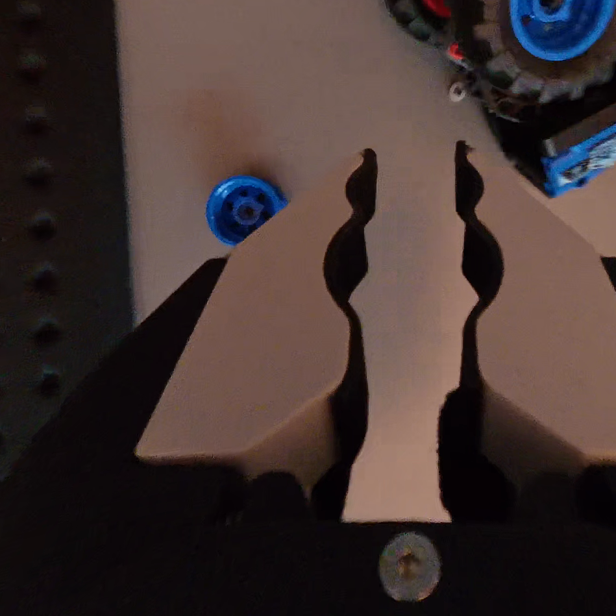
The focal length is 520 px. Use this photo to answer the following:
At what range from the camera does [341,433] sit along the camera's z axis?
7.8cm

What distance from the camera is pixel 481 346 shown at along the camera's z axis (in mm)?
76

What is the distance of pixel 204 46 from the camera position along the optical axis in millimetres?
234

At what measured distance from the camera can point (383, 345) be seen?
0.248m

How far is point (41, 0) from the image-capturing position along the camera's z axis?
8.74 inches

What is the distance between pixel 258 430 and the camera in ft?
0.236

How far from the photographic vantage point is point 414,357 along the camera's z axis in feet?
0.809

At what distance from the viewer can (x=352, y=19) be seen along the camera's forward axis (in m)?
0.221
